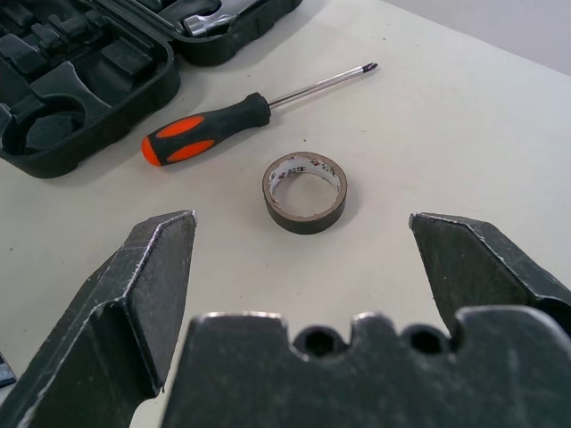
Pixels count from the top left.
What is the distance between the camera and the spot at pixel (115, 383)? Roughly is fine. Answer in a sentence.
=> From the viewpoint of this photo, the spot at pixel (115, 383) is 6 cm away.
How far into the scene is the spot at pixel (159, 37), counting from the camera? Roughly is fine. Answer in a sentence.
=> From the viewpoint of this photo, the spot at pixel (159, 37) is 26 cm away.
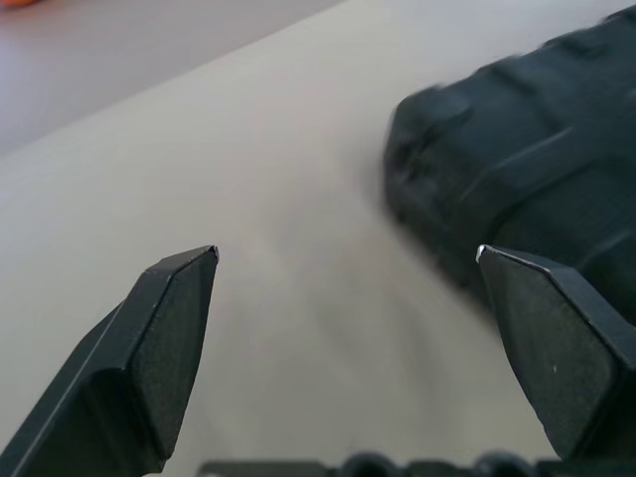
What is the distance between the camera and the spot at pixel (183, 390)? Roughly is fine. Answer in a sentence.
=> From the viewpoint of this photo, the spot at pixel (183, 390) is 8 cm away.
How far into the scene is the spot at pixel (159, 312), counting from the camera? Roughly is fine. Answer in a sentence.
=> From the viewpoint of this photo, the spot at pixel (159, 312) is 7 cm away.
